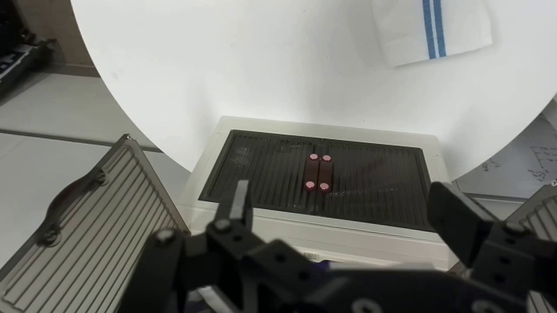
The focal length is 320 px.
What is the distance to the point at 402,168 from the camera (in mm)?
606

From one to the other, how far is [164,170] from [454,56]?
0.803 metres

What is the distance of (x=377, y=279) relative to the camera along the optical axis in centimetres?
9.2

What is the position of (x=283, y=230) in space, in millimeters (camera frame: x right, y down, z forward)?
(6, 114, 500)

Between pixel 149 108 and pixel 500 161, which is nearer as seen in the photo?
pixel 149 108

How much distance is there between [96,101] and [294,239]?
147.9cm

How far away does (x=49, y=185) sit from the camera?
112.7 centimetres

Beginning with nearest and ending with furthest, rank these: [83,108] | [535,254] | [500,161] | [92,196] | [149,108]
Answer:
[535,254]
[92,196]
[149,108]
[500,161]
[83,108]

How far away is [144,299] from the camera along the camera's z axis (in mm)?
80

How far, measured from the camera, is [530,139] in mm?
1120

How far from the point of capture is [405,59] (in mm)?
579

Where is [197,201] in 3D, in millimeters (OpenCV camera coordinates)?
(-139, 73, 541)

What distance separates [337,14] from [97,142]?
45.97 inches

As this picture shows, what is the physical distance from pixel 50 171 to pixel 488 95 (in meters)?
1.373

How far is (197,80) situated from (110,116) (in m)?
0.971

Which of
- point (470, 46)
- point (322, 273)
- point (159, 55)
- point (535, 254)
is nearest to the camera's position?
point (322, 273)

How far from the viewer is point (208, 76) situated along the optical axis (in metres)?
0.690

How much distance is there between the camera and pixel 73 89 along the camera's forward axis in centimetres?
165.2

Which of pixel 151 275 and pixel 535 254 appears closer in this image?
pixel 151 275

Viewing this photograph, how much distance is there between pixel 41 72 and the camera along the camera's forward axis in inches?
70.72

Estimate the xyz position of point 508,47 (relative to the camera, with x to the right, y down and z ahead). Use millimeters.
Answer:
(390, -190, 547)

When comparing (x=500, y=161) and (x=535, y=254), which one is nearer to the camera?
(x=535, y=254)

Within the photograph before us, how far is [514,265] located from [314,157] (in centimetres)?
53.5
